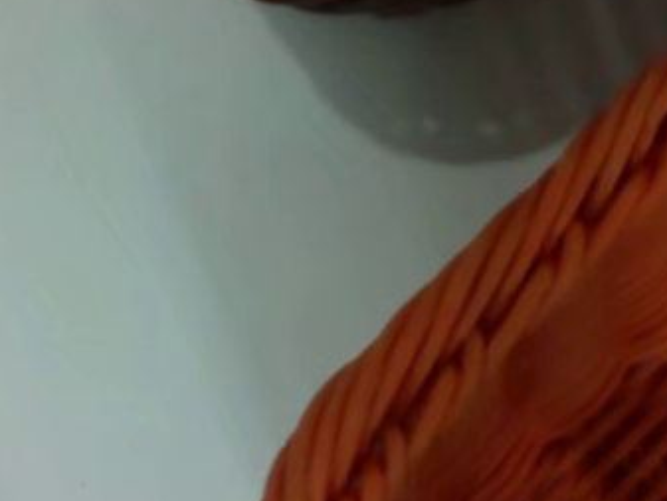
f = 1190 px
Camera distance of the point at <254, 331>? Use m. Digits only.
0.24
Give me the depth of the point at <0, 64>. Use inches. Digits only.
10
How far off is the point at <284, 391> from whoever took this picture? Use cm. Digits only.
24
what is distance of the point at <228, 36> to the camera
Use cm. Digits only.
25
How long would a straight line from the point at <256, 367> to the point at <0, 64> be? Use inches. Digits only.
3
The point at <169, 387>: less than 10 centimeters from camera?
no
